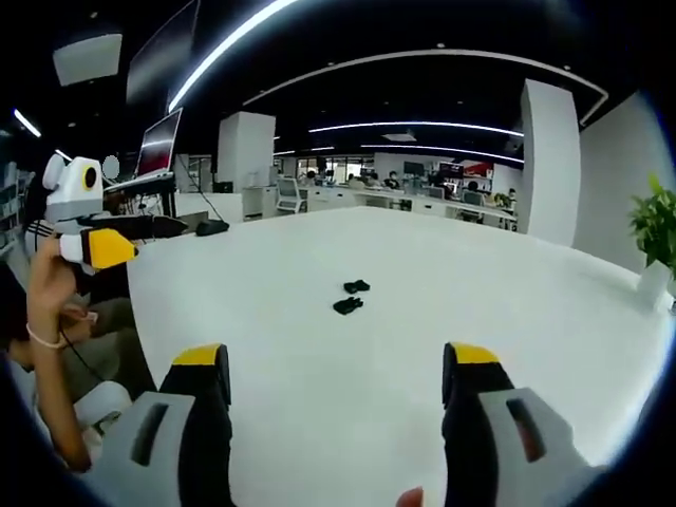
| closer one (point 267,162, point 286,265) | point 286,265 |
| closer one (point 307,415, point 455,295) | point 307,415 |
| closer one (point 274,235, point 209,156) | point 274,235 |
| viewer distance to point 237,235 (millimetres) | 489 |
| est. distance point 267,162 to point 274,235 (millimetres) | 4285 |
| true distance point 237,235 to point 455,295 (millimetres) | 468 |
